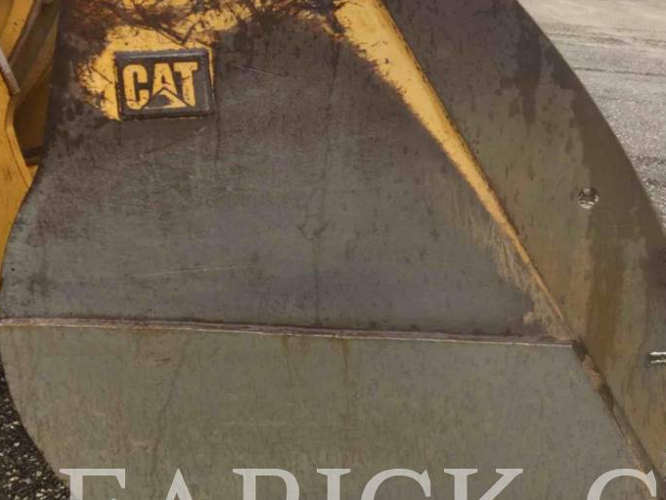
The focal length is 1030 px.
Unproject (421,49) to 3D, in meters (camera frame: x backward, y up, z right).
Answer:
(-1.56, 0.31, 0.14)

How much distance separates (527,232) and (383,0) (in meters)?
0.42

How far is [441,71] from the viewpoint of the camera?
1565 millimetres

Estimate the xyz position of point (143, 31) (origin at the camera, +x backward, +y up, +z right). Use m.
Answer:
(-1.59, 0.33, -0.29)

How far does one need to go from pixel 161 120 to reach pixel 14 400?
504mm

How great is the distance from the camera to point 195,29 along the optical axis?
1584 millimetres

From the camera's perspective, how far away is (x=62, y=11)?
162 centimetres

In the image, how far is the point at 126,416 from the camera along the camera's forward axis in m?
1.70

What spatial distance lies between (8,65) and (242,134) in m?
0.68

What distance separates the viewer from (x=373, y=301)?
1614 mm

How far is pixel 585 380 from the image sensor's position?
157 cm

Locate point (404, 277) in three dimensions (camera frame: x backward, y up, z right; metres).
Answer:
(-1.60, -0.04, 0.11)

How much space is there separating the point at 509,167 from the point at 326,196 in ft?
0.94

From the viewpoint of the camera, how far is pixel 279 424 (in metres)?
1.67

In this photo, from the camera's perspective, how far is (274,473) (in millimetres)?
1694

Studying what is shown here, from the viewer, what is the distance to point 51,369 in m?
1.69

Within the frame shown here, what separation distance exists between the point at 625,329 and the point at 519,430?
23 cm

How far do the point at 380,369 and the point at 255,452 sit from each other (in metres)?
0.25
